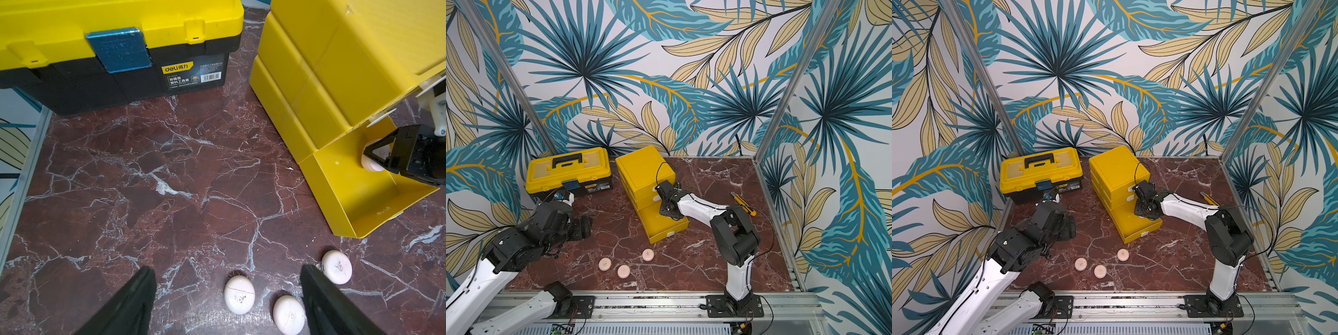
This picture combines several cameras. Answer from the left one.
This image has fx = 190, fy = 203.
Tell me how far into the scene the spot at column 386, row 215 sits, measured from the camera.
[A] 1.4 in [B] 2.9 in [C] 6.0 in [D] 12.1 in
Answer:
[D] 12.1 in
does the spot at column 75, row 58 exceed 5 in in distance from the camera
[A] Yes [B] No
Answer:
[A] Yes
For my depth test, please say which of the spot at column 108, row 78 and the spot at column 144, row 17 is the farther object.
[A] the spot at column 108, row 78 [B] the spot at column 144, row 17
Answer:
[A] the spot at column 108, row 78
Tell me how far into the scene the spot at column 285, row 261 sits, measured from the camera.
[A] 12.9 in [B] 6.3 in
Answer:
[A] 12.9 in
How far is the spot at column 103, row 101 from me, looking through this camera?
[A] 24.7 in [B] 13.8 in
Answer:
[B] 13.8 in
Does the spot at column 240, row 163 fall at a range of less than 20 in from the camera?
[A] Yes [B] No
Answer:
[A] Yes
